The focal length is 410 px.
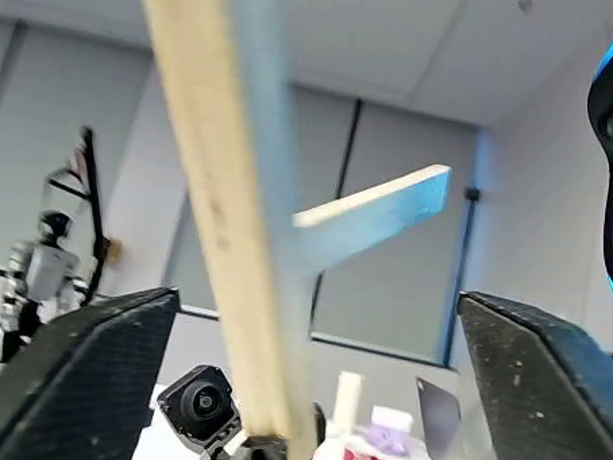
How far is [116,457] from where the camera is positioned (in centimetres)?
7.1

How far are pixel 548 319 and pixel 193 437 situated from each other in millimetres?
269

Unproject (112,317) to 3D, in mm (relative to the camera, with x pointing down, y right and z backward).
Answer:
(16, -35, -75)

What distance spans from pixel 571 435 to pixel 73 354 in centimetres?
7.6

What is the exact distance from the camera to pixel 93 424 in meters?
0.06

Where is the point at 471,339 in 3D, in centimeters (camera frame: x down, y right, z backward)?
(2.5, 3.8, -9.1)

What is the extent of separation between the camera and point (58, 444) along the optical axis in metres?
0.06

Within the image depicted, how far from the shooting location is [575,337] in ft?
0.22

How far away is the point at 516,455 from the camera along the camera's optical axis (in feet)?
0.22

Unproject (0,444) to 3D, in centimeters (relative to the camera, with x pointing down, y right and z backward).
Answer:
(2.5, -3.5, -4.7)

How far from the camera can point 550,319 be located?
0.07 m

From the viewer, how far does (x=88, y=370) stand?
65 mm

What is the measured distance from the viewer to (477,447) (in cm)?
27.0

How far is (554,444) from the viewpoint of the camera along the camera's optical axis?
0.06 m
